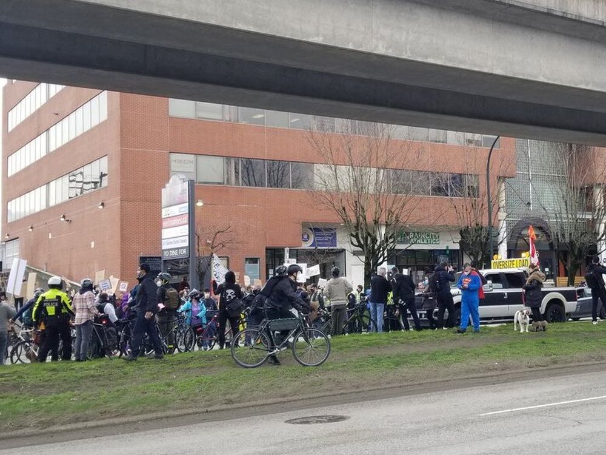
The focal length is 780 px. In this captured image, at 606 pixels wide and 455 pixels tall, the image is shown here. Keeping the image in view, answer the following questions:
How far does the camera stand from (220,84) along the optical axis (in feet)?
48.1

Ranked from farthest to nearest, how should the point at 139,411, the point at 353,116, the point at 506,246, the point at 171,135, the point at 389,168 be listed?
the point at 506,246 > the point at 171,135 > the point at 389,168 > the point at 353,116 > the point at 139,411

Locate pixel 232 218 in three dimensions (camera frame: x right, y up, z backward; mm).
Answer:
(-3933, 489, -43375)

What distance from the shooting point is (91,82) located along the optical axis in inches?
558

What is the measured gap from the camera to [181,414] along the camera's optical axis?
10.8 m

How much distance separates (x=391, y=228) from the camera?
120ft

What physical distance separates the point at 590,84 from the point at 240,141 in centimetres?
2942

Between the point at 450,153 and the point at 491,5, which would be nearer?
the point at 491,5

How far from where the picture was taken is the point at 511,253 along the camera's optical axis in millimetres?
52281

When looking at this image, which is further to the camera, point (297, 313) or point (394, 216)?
point (394, 216)

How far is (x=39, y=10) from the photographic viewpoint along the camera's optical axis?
11023 mm

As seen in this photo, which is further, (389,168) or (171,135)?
(171,135)

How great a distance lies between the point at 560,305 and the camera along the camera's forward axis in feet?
83.3

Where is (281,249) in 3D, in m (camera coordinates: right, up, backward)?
(-1.25, -1.28, -45.19)

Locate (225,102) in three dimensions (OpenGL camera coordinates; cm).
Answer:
(-160, 257, -1596)

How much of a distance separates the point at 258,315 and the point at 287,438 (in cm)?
560

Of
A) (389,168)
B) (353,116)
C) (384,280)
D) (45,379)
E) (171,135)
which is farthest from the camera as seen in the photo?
(171,135)

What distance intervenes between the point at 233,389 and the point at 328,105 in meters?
6.76

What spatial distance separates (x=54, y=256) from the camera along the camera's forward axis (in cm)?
5078

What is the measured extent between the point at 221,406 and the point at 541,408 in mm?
4433

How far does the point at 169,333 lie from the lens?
17766mm

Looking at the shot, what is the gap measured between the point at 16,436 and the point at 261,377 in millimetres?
4246

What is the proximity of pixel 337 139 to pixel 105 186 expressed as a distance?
14.7 m
